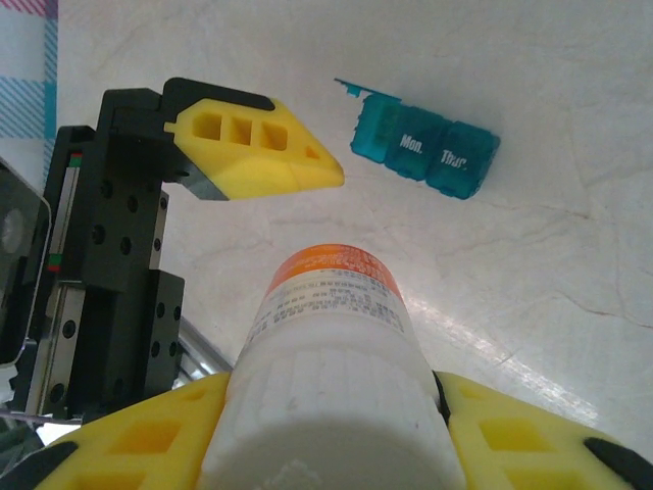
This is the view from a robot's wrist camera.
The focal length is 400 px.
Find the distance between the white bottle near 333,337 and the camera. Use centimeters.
About 7.5 cm
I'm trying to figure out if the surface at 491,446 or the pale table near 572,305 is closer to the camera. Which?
The surface at 491,446
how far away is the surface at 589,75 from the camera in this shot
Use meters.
About 0.202 m
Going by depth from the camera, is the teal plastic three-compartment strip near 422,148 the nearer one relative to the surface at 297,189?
No
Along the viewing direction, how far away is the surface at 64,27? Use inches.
About 19.7 in
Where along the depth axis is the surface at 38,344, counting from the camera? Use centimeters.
About 12.8 cm
